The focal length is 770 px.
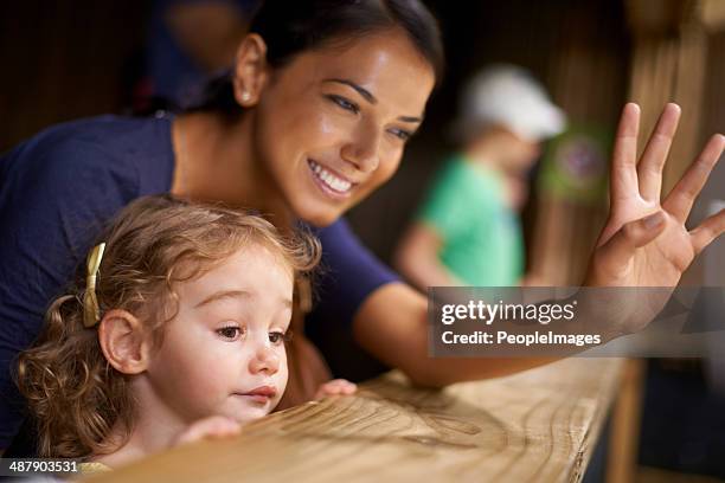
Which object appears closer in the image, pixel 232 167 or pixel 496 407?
pixel 496 407

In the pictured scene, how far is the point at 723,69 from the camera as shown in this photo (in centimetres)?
171

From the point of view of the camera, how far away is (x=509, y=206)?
238 centimetres

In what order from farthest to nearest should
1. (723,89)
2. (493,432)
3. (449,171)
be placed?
(449,171) > (723,89) > (493,432)

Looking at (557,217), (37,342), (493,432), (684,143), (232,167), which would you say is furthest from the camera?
(557,217)

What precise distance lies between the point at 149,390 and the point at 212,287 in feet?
0.38

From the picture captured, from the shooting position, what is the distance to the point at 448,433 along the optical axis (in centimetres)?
58

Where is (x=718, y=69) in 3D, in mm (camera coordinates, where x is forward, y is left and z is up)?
(1686, -776, 376)

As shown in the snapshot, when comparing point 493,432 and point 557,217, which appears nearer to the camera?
point 493,432

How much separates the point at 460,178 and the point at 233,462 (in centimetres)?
183

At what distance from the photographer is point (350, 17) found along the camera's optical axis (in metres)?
0.81

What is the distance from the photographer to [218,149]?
96 centimetres

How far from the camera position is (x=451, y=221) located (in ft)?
7.07

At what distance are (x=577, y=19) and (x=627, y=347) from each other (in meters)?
2.30

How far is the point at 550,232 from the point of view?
2812 mm

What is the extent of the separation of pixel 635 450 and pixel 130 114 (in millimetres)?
1980

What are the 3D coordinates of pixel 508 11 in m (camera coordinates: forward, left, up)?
(3.15, -0.60, 0.94)

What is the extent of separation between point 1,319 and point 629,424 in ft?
5.76

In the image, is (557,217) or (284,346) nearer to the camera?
(284,346)

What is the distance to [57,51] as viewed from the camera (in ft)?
9.27

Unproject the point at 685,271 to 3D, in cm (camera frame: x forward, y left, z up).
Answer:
(72, -30, -3)

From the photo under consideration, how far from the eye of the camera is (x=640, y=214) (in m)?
0.68

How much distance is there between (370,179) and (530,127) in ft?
5.29
